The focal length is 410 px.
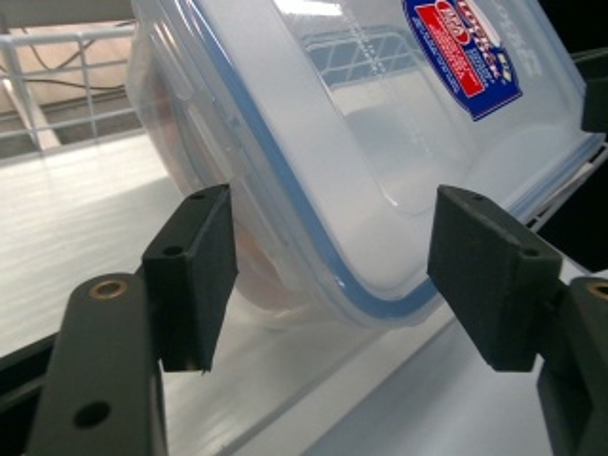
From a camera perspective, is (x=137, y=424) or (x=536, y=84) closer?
(x=137, y=424)

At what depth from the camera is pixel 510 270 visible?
0.076 m

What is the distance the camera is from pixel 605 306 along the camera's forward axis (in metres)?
0.066

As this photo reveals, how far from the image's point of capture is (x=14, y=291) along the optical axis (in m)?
0.341

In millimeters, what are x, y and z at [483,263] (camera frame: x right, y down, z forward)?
(37, 7, 85)

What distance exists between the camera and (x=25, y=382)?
0.242 ft

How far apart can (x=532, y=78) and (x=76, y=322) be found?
0.240 m

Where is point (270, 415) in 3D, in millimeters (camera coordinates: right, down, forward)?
(-25, 142, 312)

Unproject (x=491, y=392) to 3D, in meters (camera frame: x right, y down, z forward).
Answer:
(0.174, 0.153, 0.381)

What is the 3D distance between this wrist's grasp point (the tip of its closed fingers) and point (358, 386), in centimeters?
26.7

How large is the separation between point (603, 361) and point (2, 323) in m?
0.388

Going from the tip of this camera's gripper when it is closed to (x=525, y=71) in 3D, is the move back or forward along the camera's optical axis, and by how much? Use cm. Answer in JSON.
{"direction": "forward", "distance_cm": 10.8}

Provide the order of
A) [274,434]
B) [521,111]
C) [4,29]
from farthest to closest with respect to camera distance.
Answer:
[4,29] → [274,434] → [521,111]

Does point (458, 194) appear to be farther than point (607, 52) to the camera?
No

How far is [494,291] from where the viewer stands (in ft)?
0.265

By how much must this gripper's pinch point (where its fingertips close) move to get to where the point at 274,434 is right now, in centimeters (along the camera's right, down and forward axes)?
(-3.2, 15.0, 19.2)

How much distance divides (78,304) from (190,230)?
2.7cm

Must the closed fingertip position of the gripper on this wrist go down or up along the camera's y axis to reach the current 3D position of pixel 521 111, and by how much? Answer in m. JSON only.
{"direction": "up", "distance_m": 0.063}

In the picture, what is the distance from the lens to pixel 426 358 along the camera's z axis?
1.278 ft

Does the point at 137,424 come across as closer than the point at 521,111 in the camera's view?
Yes

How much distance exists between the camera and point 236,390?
0.318m

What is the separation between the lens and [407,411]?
351 millimetres

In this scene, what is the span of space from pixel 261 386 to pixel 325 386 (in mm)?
53

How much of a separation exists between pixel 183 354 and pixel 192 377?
0.837ft

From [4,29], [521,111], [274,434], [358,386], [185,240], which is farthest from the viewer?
[4,29]

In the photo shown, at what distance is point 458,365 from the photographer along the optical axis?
1.287 ft

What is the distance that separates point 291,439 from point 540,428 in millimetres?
232
